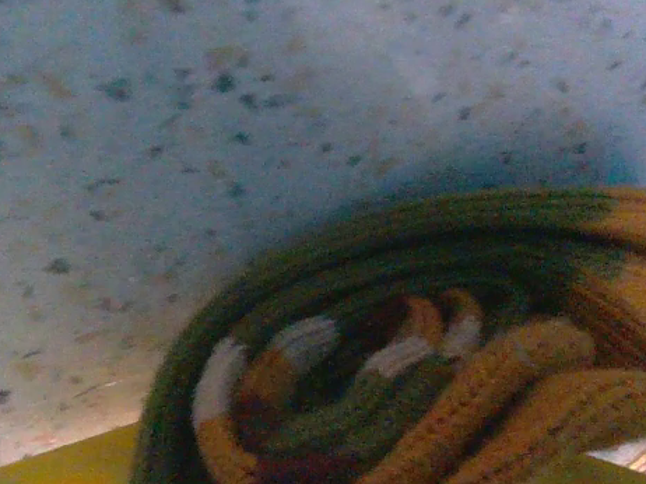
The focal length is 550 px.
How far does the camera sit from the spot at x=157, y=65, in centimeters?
Estimated at 5.9 centimeters.
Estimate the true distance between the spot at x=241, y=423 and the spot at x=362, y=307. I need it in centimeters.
Approximately 2.4 centimeters.
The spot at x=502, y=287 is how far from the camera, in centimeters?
Its depth is about 8.4 centimeters.
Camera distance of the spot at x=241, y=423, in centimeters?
Depth: 7.5 centimeters.
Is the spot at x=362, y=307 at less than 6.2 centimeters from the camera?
No.
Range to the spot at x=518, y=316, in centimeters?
Roughly 8.2 centimeters.
